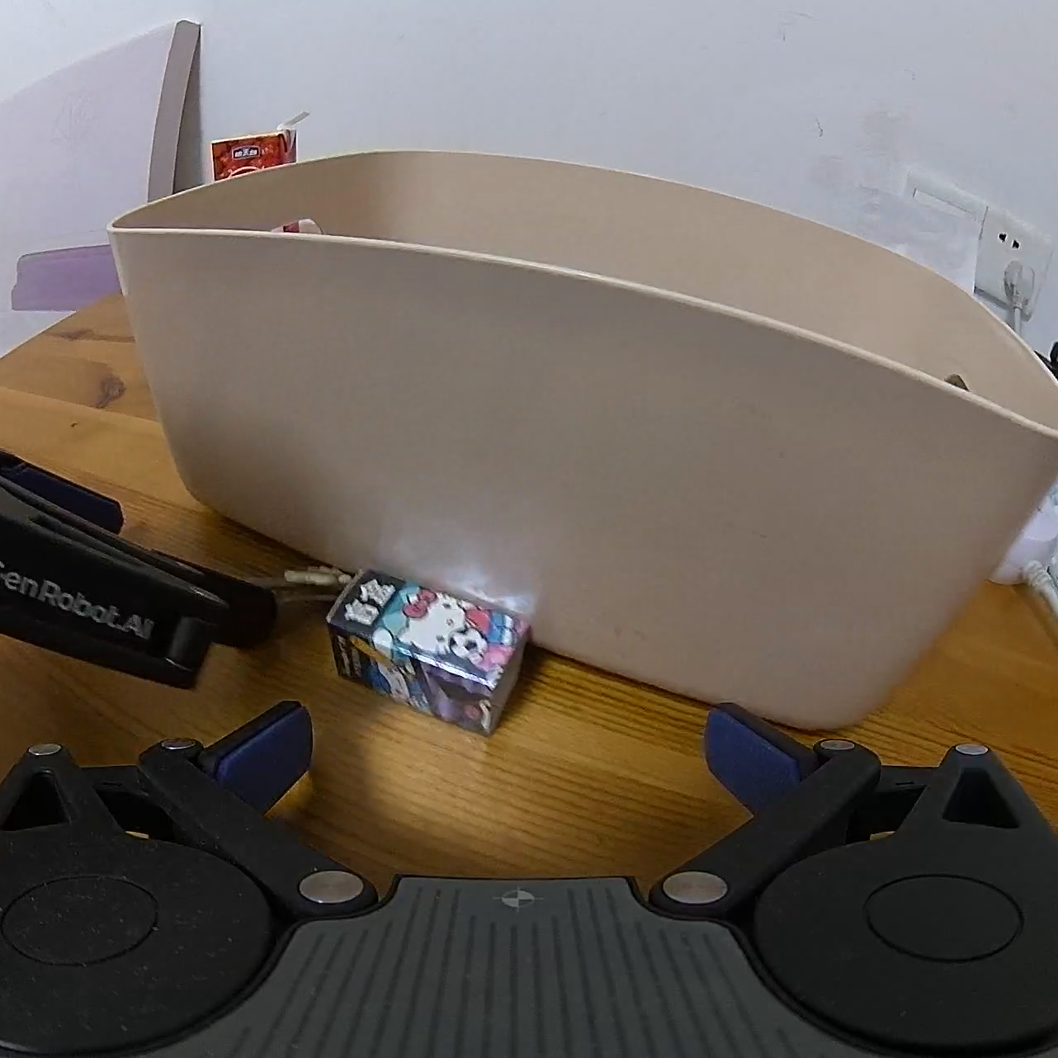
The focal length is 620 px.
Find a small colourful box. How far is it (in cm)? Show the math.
Location: (441, 654)
Endpoints: (403, 703), (440, 591)
Size in pixels = √((440 − 403)² + (703 − 591)²) = 118 px
True size ≈ 3.3 cm
Depth = focal length × true size / size in pixels = 620 × 3.3 / 118 = 17.3 cm
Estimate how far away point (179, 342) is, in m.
0.15
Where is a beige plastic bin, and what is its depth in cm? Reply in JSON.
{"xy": [671, 422], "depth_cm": 11.1}
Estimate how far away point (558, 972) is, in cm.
4.6
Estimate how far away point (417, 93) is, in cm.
48.5
